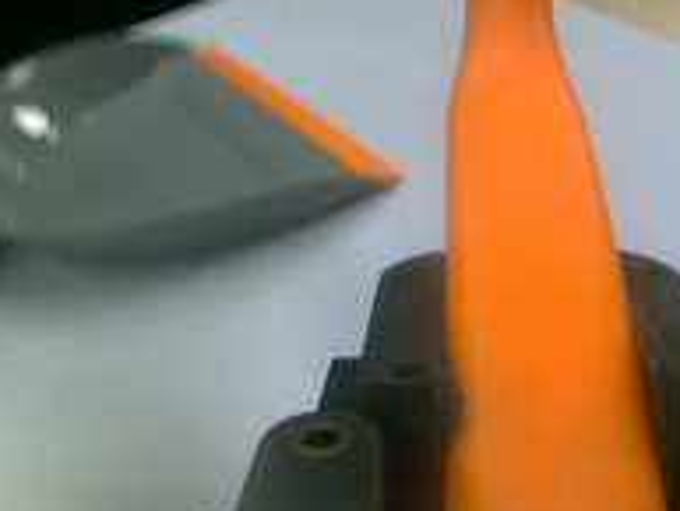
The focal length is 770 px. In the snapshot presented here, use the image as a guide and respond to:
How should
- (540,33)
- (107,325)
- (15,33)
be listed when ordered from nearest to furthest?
(540,33) → (107,325) → (15,33)

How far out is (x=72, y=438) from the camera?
239mm

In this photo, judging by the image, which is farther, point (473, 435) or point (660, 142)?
point (660, 142)

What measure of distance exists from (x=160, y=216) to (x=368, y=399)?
0.21 meters

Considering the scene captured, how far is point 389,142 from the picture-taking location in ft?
1.08

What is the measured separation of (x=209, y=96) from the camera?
1.237 feet

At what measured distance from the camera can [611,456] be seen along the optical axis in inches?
2.86

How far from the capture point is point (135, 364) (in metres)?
0.26

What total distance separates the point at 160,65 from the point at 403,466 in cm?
36.6

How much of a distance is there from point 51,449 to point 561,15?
1.007 feet

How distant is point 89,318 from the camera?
0.28 meters

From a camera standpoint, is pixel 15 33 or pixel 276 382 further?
pixel 15 33

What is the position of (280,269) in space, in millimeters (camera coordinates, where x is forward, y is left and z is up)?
(280, 20, -5)

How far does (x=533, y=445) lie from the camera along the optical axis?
0.245 ft

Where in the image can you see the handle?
(537, 206)

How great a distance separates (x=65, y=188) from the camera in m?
0.34

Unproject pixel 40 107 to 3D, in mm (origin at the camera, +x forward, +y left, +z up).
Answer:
(376, 135, 68)

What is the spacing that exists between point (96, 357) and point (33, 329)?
1.28 inches
